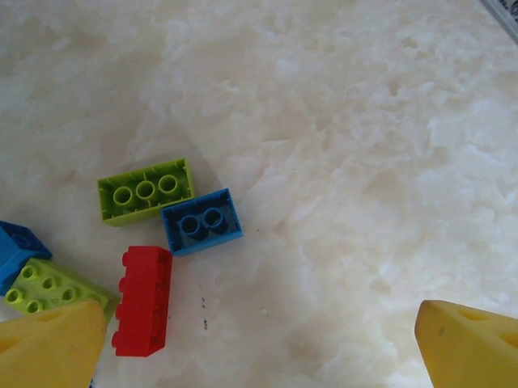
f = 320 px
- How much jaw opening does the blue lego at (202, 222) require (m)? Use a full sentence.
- To fit around the blue lego at (202, 222), the fingers should spread 0.033 meters.
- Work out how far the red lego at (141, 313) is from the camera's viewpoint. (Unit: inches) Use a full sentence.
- Seen from the camera, the red lego at (141, 313) lies at a depth of 7.4 inches.
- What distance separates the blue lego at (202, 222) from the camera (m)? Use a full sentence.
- From where the picture was taken, the blue lego at (202, 222) is about 0.219 meters away.
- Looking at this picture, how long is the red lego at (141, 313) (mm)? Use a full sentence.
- Based on the photo, the length of the red lego at (141, 313) is estimated at 63 millimeters.
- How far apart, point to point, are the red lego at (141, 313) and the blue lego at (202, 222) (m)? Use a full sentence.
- The distance separating the red lego at (141, 313) and the blue lego at (202, 222) is roughly 0.068 meters.
